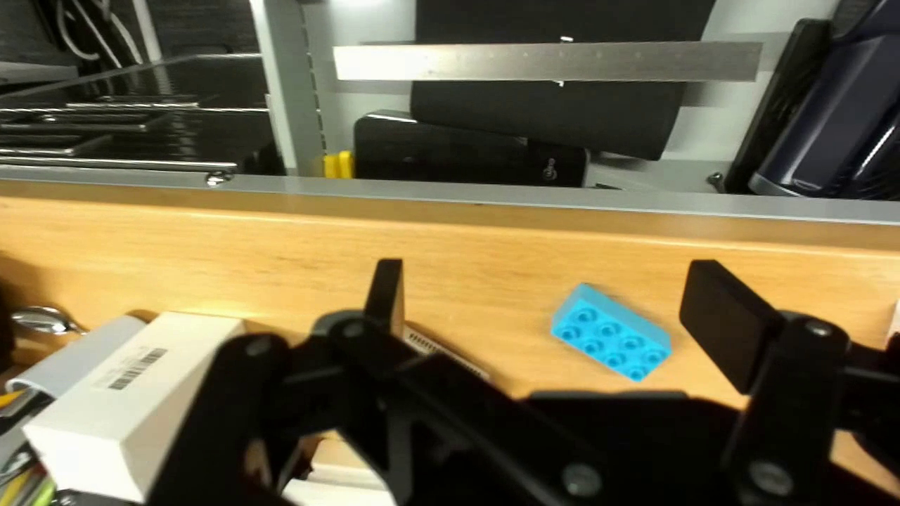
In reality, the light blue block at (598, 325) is 1.4 inches wide.
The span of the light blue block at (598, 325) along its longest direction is 2.6 inches.
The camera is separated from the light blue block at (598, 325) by 12.2 inches.
